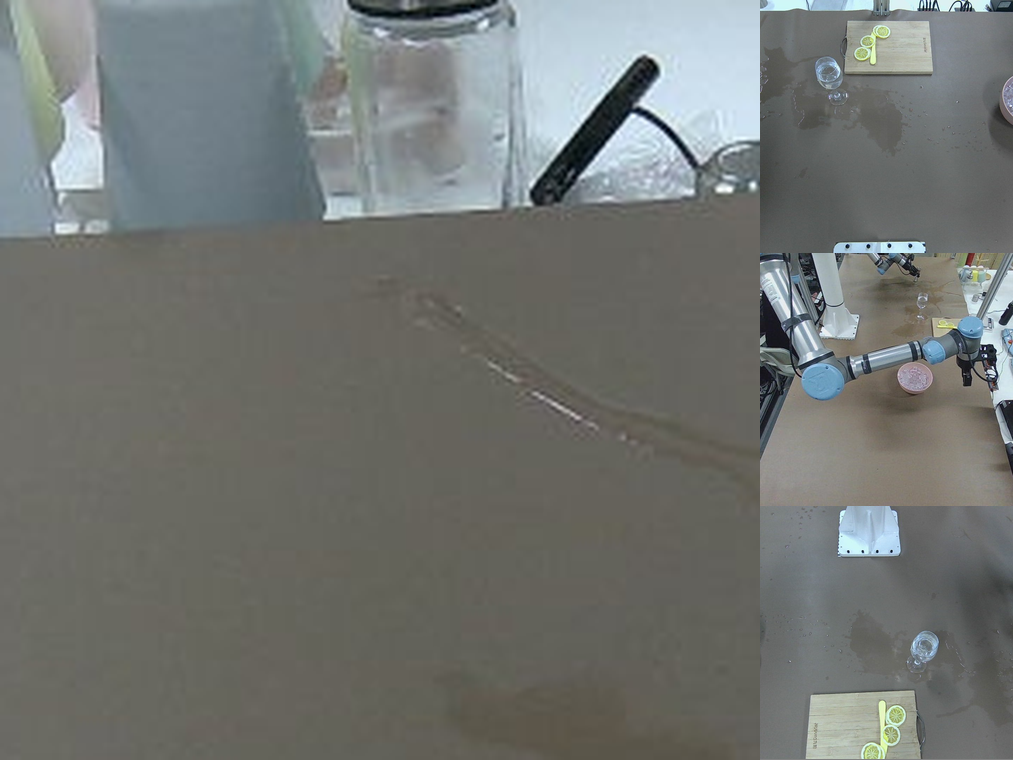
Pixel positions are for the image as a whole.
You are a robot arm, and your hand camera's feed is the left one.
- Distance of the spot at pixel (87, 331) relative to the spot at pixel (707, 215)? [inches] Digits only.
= 7.4
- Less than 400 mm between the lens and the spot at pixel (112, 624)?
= yes
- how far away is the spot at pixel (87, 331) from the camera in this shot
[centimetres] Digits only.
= 45.6
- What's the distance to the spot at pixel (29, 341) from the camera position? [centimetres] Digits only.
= 45.4
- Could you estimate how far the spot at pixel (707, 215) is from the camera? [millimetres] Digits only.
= 493
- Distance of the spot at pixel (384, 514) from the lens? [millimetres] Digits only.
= 365
